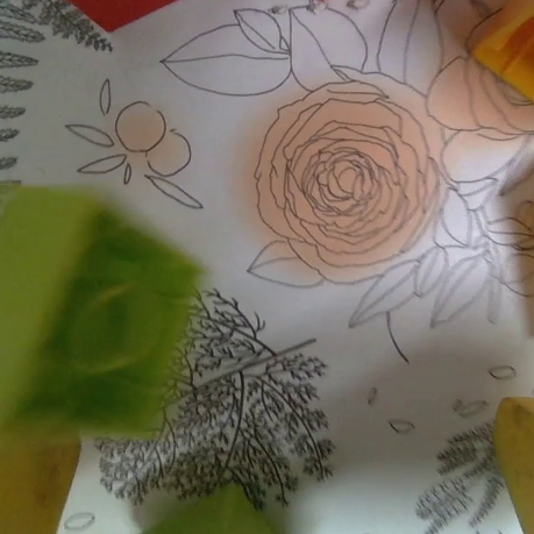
**Question:** If I'm the end effector, what's the offset to the green lego at pixel (227,511) from my fingertips (cm)? Just the number. Count left and up and forward as positive.
**Answer:** +1.2, -1.8, -0.7

